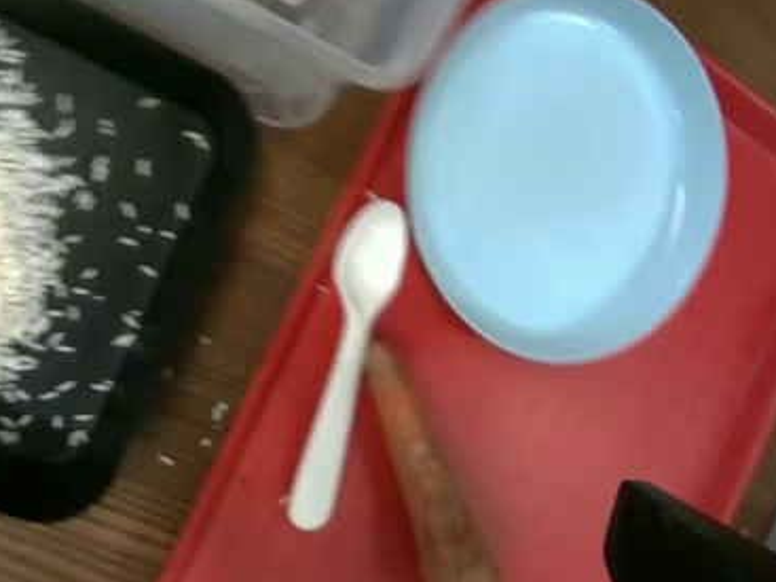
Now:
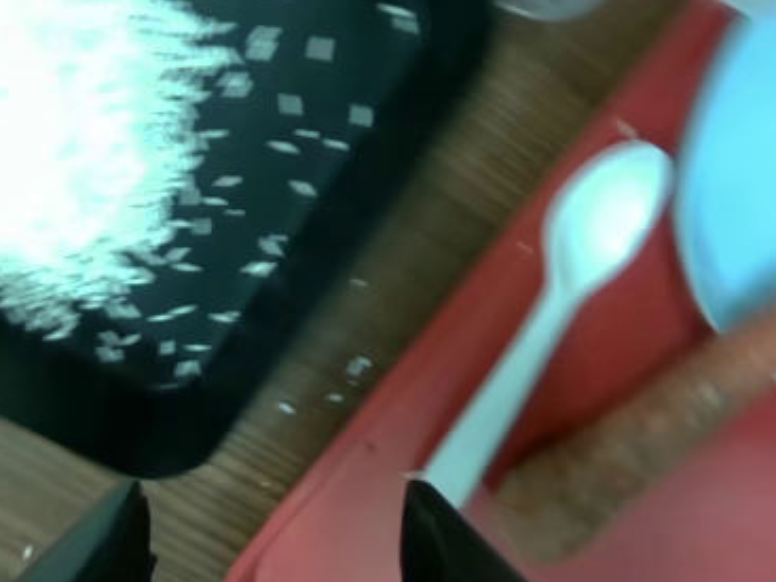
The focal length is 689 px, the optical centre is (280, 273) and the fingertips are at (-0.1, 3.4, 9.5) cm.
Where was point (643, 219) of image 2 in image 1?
[399, 253]
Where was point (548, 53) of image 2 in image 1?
[303, 150]
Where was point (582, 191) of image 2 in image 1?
[351, 240]
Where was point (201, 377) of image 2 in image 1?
[90, 444]
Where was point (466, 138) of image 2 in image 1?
[263, 218]
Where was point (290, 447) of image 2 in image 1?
[176, 496]
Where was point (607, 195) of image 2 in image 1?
[369, 240]
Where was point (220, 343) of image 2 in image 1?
[101, 410]
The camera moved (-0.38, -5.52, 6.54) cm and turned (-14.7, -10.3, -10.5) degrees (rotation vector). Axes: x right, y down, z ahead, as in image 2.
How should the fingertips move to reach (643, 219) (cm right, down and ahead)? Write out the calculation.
In image 1: (399, 253)
Lens distortion: small
With the camera's turn undone = (399, 253) rotated by (14.7, 10.3, 10.5) degrees = (558, 102)
Disparity in y = 102 − 219 = -117 px
Pixels from centre = 102 − 273 = -171 px
Depth = (focal length × move down − pixels from centre × move ahead) ÷ disparity = (689 × (-5.52) − (-171) × 6.54) ÷ (-117) = (-3803.28 − (-1118.34)) ÷ (-117) = -2684.94 ÷ (-117) = 22.9 cm
Right of the camera = (x − centre x) × depth ÷ focal length = (643 − 280) × 22.9 ÷ 689 = 12.1 cm
Down from the camera = (y − centre y) × depth ÷ focal length = (219 − 273) × 22.9 ÷ 689 = -1.8 cm
Offset = (right, down, depth) − fingertips = (12.1, -1.8, 22.9) − (-0.1, 3.4, 9.5) = (12.2, -5.2, 13.4) cm
Between the fingers? no
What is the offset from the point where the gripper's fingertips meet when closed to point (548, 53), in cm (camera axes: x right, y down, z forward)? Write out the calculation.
In image 1: (303, 150)
Lens distortion: small
With the camera's turn undone = (303, 150) rotated by (14.7, 10.3, 10.5) degrees = (479, -32)
Disparity in y = -32 − 53 = -85 px
Pixels from centre = -32 − 273 = -305 px
Depth = (focal length × move down − pixels from centre × move ahead) ÷ disparity = (689 × (-5.52) − (-305) × 6.54) ÷ (-85) = (-3803.28 − (-1994.7)) ÷ (-85) = -1808.58 ÷ (-85) = 21.3 cm
Right of the camera = (x − centre x) × depth ÷ focal length = (548 − 280) × 21.3 ÷ 689 = 8.3 cm
Down from the camera = (y − centre y) × depth ÷ focal length = (53 − 273) × 21.3 ÷ 689 = -6.8 cm
Offset = (right, down, depth) − fingertips = (8.3, -6.8, 21.3) − (-0.1, 3.4, 9.5) = (8.4, -10.2, 11.8) cm
Between the fingers? no
